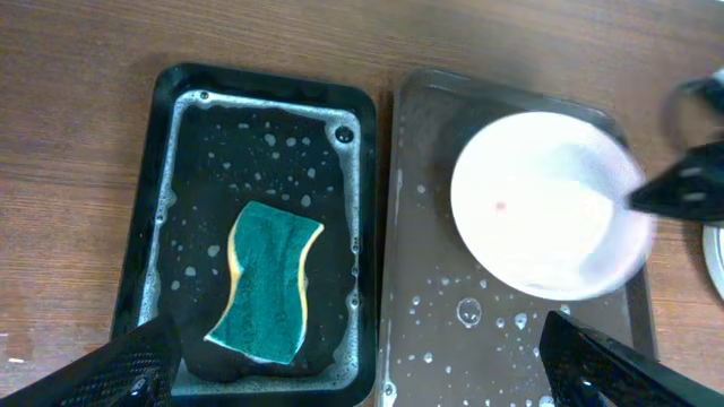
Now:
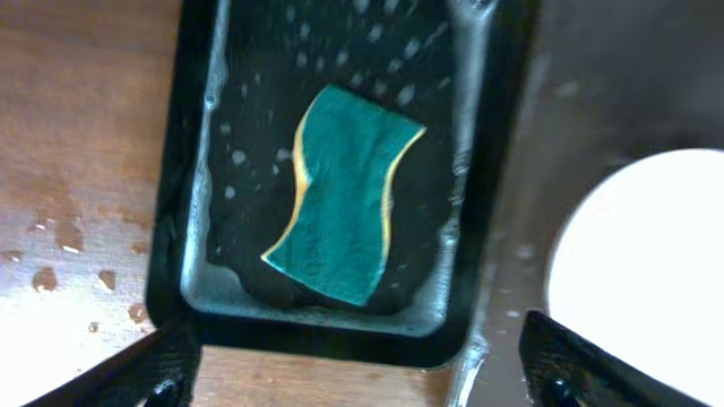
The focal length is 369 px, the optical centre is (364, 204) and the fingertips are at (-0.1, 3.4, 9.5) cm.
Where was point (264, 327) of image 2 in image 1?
[207, 401]
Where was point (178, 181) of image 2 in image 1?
[133, 283]
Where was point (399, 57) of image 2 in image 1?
[300, 176]
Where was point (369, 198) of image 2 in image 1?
[287, 278]
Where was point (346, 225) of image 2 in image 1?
[272, 301]
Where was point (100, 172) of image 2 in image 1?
[57, 285]
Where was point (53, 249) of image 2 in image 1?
[2, 361]
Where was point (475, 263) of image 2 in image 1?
[373, 317]
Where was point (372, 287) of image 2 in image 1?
[297, 347]
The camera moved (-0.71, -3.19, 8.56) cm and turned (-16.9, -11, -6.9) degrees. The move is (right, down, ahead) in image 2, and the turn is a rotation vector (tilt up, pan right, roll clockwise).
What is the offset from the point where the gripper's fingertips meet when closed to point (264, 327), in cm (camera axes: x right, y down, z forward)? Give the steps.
Match in image 1: (207, 401)
Lens distortion: small
Without the rotation = (207, 401) rotated by (16.9, 11, 6.9) degrees = (283, 257)
Parallax in y = 257 - 327 = -70 px
Pixels from centre = 257 - 204 = 53 px
Depth = (focal length * move down - pixels from centre * move ahead) / parallax = (369 * (-3.19) - 53 * 8.56) / (-70) = (-1177.11 - 453.68) / (-70) = -1630.79 / (-70) = 23.3 cm
Right of the camera = (x - centre x) * depth / focal length = (264 - 364) * 23.3 / 369 = -6.3 cm
Down from the camera = (y - centre y) * depth / focal length = (327 - 204) * 23.3 / 369 = 7.8 cm
Offset = (right, down, depth) - fingertips = (-6.3, 7.8, 23.3) - (-0.1, 3.4, 9.5) = (-6.2, 4.4, 13.8) cm
Is that point where the fingertips would close? no
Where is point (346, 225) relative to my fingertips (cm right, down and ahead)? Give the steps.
Match in image 1: (272, 301)
Lens distortion: small
Without the rotation = (272, 301) rotated by (16.9, 11, 6.9) degrees = (343, 182)
Parallax in y = 182 - 225 = -43 px
Pixels from centre = 182 - 204 = -22 px
Depth = (focal length * move down - pixels from centre * move ahead) / parallax = (369 * (-3.19) - (-22) * 8.56) / (-43) = (-1177.11 - (-188.32)) / (-43) = -988.79 / (-43) = 23.0 cm
Right of the camera = (x - centre x) * depth / focal length = (346 - 364) * 23.0 / 369 = -1.1 cm
Down from the camera = (y - centre y) * depth / focal length = (225 - 204) * 23.0 / 369 = 1.3 cm
Offset = (right, down, depth) - fingertips = (-1.1, 1.3, 23.0) - (-0.1, 3.4, 9.5) = (-1.0, -2.1, 13.5) cm
Is that point where the fingertips would close? no
